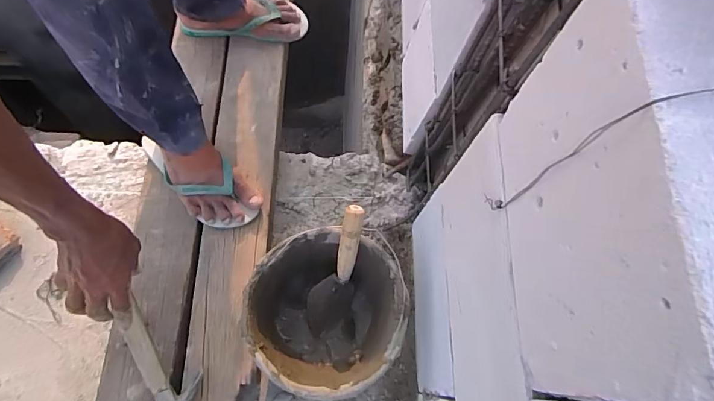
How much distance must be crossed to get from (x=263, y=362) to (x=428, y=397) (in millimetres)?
260

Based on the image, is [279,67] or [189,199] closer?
[189,199]

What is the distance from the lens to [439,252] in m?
0.648

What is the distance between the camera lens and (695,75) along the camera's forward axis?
26.3cm

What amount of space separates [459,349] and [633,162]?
359 mm

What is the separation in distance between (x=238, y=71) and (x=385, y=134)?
0.332 meters

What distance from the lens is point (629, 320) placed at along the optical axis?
258 millimetres

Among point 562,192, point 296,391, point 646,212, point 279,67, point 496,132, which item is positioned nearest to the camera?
point 646,212

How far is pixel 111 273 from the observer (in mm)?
483

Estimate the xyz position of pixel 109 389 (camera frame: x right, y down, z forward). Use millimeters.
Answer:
(-388, 296, 642)

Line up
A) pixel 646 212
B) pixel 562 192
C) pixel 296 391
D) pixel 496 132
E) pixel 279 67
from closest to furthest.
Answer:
pixel 646 212
pixel 562 192
pixel 496 132
pixel 296 391
pixel 279 67

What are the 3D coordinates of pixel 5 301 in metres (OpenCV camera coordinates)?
(-0.645, 0.184, 0.750)

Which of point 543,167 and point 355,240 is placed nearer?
point 543,167

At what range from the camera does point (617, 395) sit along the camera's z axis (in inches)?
10.27

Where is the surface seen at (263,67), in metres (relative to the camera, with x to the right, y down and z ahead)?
(-0.193, -0.271, 0.890)

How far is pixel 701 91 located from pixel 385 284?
55.6 cm

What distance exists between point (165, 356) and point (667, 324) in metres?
0.669

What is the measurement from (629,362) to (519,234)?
0.163 m

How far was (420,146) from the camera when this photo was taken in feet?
2.696

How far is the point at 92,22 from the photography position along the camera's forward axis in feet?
1.593

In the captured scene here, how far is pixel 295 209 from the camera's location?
870 mm

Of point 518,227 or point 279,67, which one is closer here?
point 518,227

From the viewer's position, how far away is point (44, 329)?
0.748m
